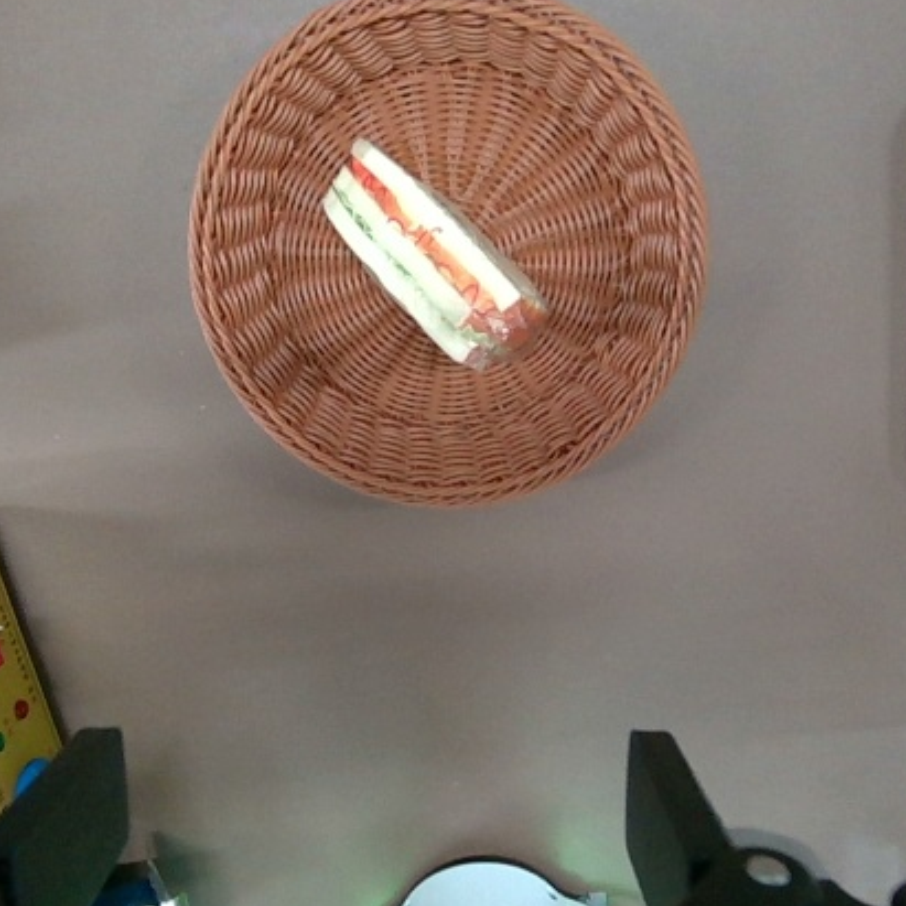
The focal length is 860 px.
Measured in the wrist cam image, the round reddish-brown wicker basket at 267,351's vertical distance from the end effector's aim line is 64 mm up.
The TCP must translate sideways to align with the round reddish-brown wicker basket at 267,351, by 95 mm left.
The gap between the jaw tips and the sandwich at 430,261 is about 316 mm.
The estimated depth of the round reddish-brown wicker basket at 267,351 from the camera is 523 mm.
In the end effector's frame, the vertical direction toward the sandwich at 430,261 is up.
